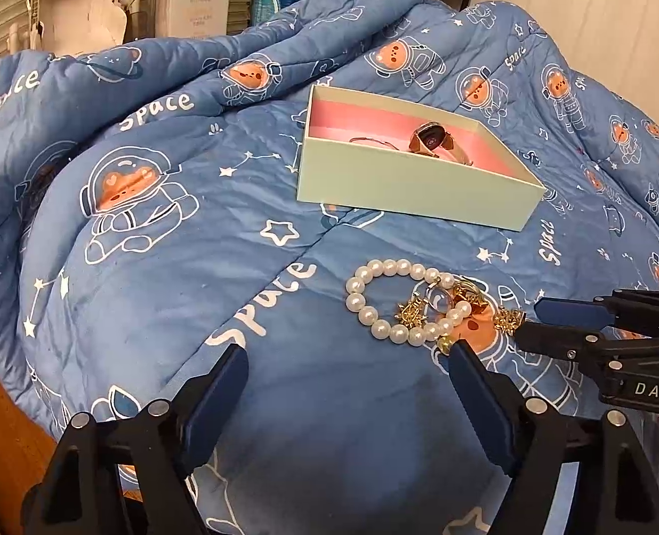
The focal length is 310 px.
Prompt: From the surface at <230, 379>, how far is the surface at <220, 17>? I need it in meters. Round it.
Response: 0.61 m.

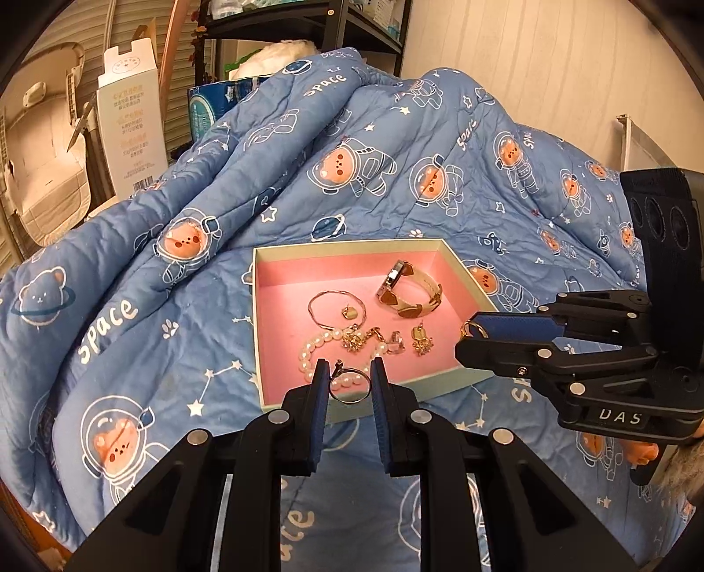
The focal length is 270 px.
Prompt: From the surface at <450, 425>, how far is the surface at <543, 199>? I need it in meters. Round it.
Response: 0.54 m.

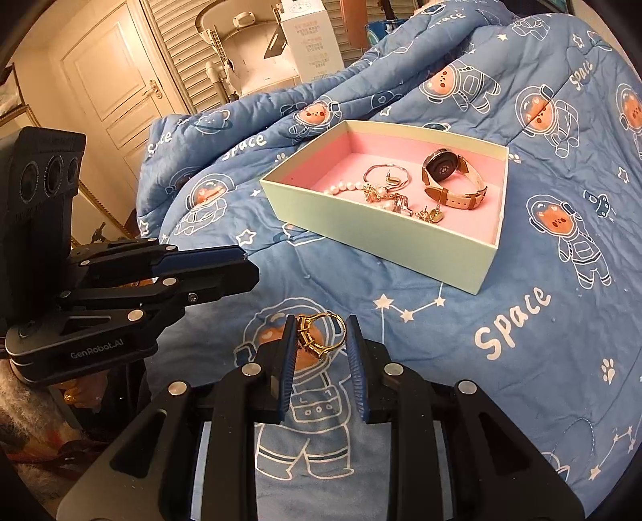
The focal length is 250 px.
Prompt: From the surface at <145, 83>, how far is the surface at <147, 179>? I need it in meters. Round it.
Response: 1.89 m.

